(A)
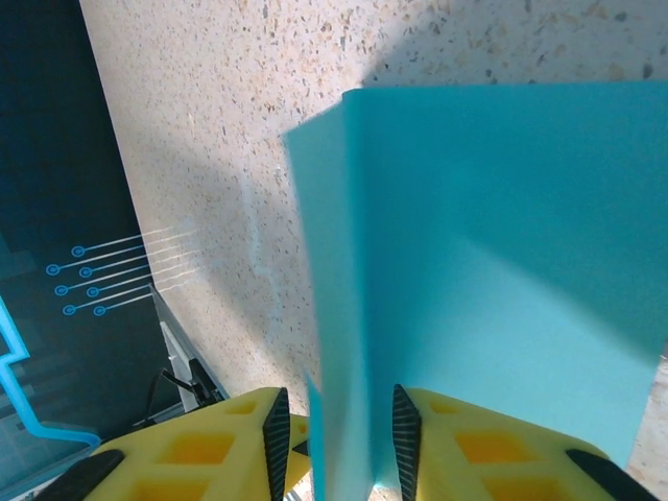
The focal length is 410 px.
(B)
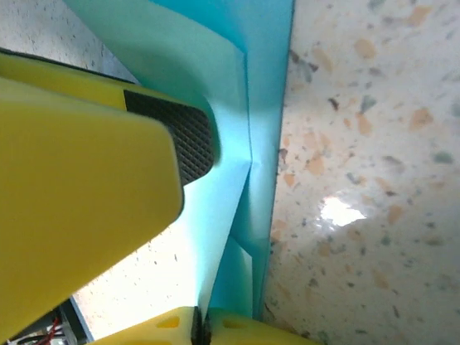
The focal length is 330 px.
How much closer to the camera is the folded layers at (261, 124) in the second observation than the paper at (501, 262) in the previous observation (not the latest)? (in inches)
1.8
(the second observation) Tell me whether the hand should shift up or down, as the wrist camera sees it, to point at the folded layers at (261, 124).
up
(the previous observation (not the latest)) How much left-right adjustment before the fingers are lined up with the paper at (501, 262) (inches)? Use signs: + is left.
-1.7
